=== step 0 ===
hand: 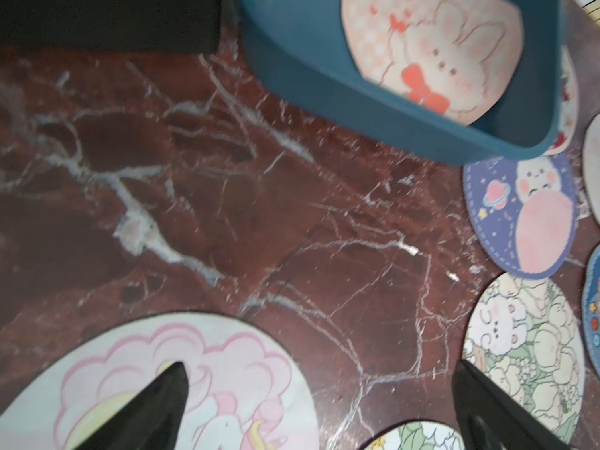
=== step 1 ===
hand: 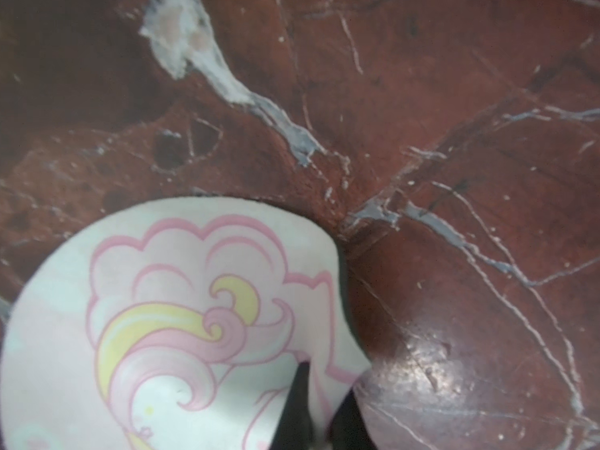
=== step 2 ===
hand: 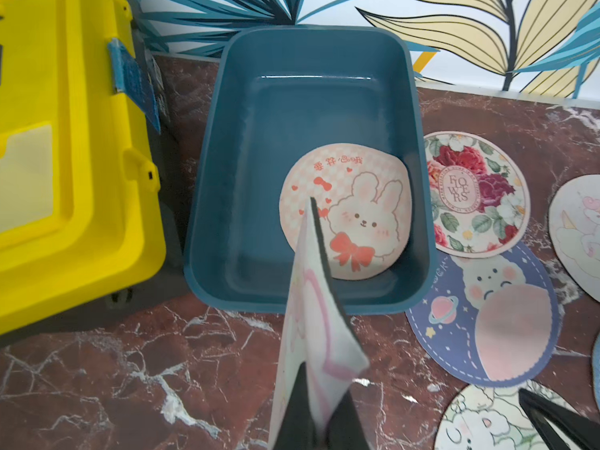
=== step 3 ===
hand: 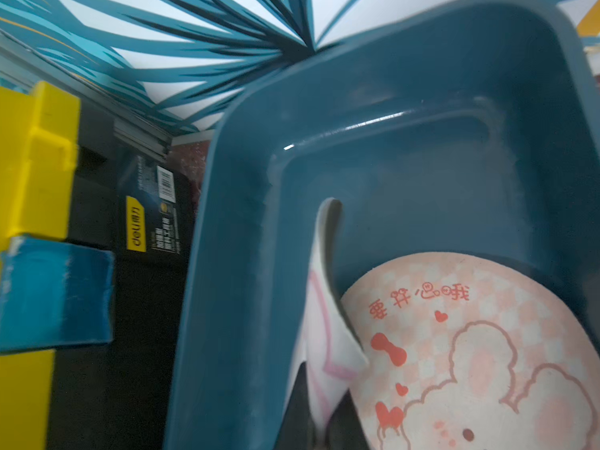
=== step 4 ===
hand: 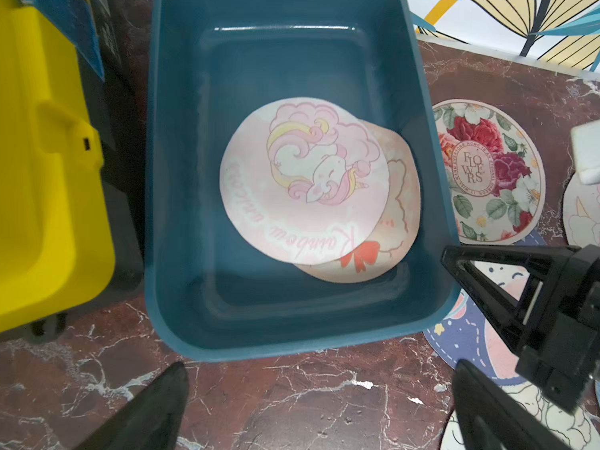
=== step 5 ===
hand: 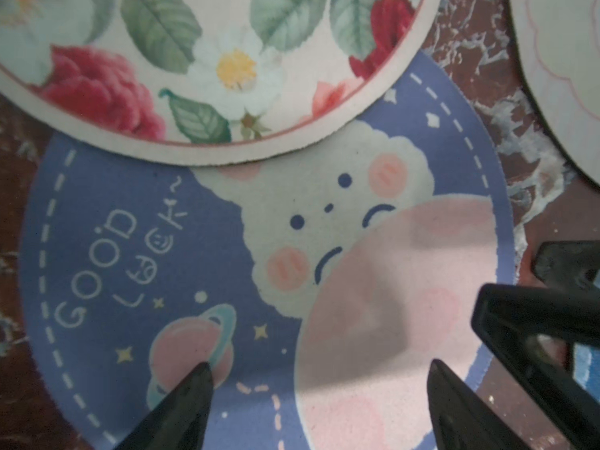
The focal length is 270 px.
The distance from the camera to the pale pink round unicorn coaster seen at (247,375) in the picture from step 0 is 18 centimetres.
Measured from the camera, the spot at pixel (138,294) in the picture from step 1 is 10 centimetres away.
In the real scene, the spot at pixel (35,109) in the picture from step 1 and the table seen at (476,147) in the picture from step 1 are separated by 14 centimetres, point to point.
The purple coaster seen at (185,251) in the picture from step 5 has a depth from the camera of 10 centimetres.
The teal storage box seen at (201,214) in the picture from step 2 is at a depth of 29 centimetres.
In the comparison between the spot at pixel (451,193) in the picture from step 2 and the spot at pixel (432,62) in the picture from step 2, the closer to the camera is the spot at pixel (451,193) in the picture from step 2.
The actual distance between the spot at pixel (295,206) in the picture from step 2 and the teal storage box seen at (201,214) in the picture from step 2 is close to 11 centimetres.
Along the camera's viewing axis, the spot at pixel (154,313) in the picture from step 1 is 10 centimetres out.
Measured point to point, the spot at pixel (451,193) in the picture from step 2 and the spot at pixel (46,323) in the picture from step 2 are 44 centimetres apart.
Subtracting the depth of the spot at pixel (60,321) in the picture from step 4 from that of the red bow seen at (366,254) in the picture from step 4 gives 12 centimetres.
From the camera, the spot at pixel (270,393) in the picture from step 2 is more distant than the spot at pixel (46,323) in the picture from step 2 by 6 centimetres.
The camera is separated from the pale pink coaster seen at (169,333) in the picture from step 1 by 10 centimetres.
